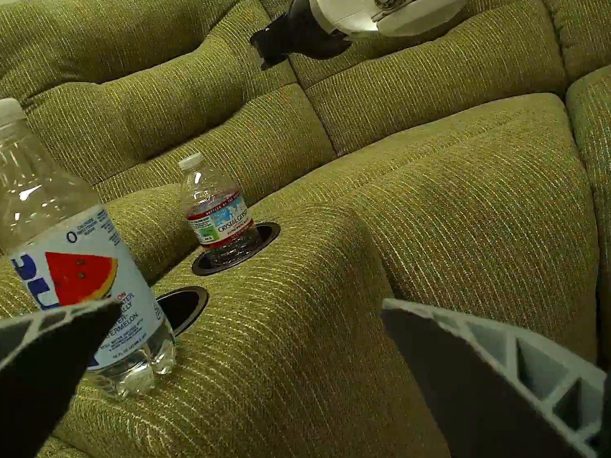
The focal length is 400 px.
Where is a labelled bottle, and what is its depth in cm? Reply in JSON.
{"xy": [68, 252], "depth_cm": 22.9}
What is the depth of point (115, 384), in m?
0.256
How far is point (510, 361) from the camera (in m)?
0.069
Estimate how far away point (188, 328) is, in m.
0.315
